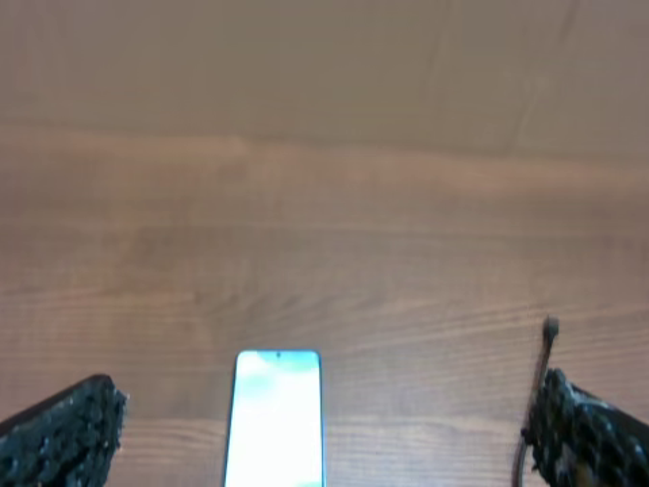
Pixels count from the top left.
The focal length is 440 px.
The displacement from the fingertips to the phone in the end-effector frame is 0.047 m left, 0.208 m down and 0.195 m forward.
